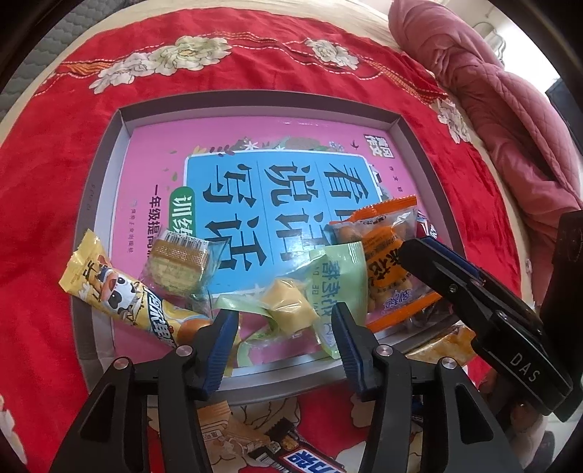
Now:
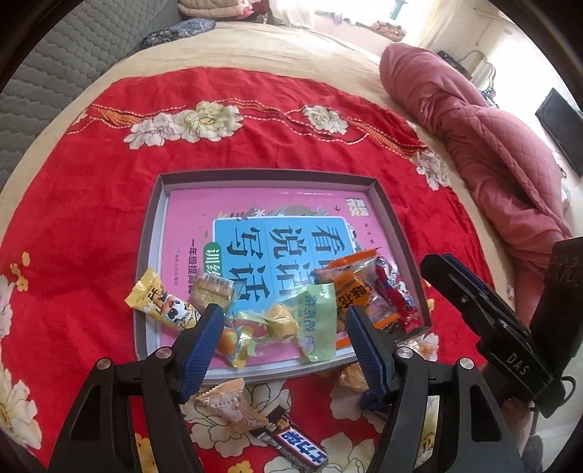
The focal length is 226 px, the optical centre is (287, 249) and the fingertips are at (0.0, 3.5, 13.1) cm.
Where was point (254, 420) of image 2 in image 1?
[250, 444]
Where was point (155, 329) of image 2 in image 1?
[109, 323]
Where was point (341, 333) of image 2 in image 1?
[371, 315]
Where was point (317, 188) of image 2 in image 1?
[328, 119]
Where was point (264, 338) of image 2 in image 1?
[263, 335]
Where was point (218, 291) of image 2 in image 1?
[183, 259]
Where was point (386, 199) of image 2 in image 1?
[415, 138]
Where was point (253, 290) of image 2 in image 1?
[241, 254]
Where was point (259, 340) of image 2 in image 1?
[255, 339]
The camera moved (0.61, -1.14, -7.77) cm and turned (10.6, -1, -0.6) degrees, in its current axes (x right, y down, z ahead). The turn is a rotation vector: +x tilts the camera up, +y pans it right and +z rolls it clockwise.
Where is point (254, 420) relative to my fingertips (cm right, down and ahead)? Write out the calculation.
In image 1: (250, 444)
Lens distortion: too large to triangulate
Depth: about 15.4 cm
Right of the camera: about -2.9 cm
Down from the camera: about 15.0 cm
From the fingertips = (right, down, depth) - fingertips = (-2.9, 15.0, 15.4) - (0.0, 3.5, 13.1) = (-2.9, 11.5, 2.3) cm
Between the fingers? no
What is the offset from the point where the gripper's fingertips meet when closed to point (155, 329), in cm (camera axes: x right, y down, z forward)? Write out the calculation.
In image 1: (109, 323)
Lens distortion: too large to triangulate
Depth: about 17.7 cm
Right of the camera: about -12.5 cm
Down from the camera: about 7.6 cm
From the fingertips = (right, down, depth) - fingertips = (-12.5, 7.6, 17.7) - (0.0, 3.5, 13.1) = (-12.5, 4.1, 4.6) cm
Between the fingers? no
